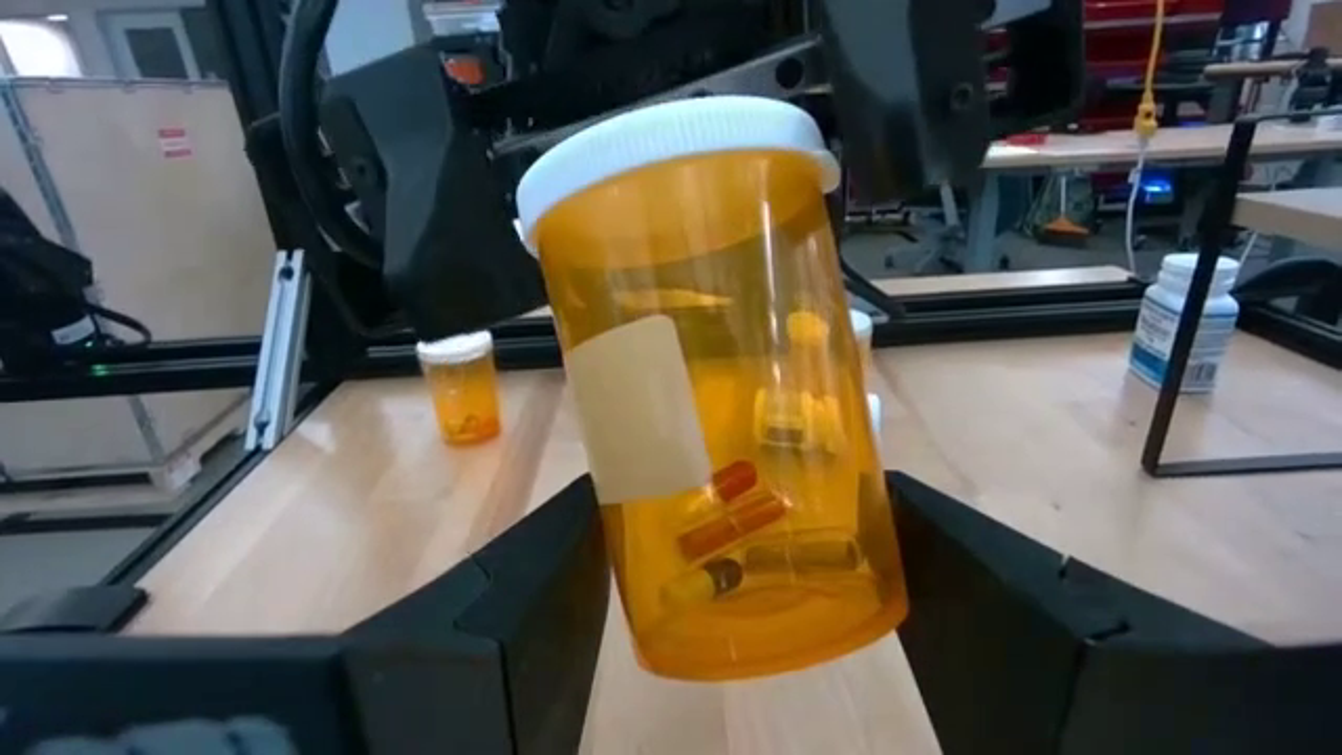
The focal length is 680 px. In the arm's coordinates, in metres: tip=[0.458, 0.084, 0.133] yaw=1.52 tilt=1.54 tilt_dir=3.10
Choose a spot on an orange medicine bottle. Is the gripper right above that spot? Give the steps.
Orange medicine bottle: pixel (678, 233)
Spot straight below the gripper: (740, 497)
Error right in the image ≈ -0.007 m
Error up in the image ≈ -0.011 m (as if seen from straight overhead; perspective puts the point's pixel above the landing spot)
Image right, in the arm's axes = (cos(yaw), sin(yaw)) = (cos(1.52), sin(1.52)) = (0.051, 0.999)
Image up, in the arm's axes = (-sin(yaw), cos(yaw)) = (-0.999, 0.051)
Move = error right × image right + error up × image up = -0.007 × (0.051, 0.999) + (-0.011) × (-0.999, 0.051) = (0.011, -0.008) m
Goal = tip + move = (0.458, 0.084) + (0.011, -0.008) = (0.469, 0.076) m
Distance to move = √(0.011² + (-0.008)²) = 0.014 m
Lined up (within 0.02 m)? 0.014 < 0.02, so yes
